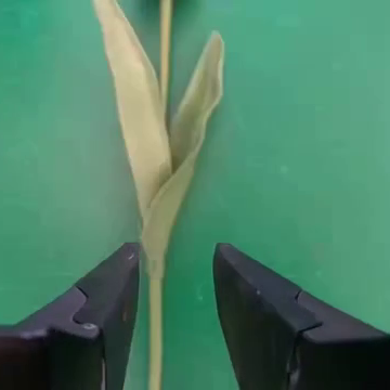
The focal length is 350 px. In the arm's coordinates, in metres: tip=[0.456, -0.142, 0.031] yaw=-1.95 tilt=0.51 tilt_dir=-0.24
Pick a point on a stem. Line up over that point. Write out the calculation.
Stem: pixel (153, 336)
Going straight down, the gripper lands at: (177, 258)
Gap right in the picture ≈ -0.010 m
Gap up in the picture ≈ -0.031 m
Picture right, in the arm's axes = (cos(yaw), sin(yaw)) = (cos(-1.95), sin(-1.95)) = (-0.370, -0.929)
Picture up, in the arm's axes = (-sin(yaw), cos(yaw)) = (0.929, -0.370)
Move = gap right * picture right + gap up * picture up = -0.010 * (-0.370, -0.929) + (-0.031) * (0.929, -0.370) = (-0.025, 0.021) m
Goal = tip + move = (0.456, -0.142) + (-0.025, 0.021) = (0.431, -0.121) m
Distance to move = sqrt((-0.025)^2 + 0.021^2) = 0.033 m
Lined up already (within 0.02 m)? 0.033 >= 0.02, so no
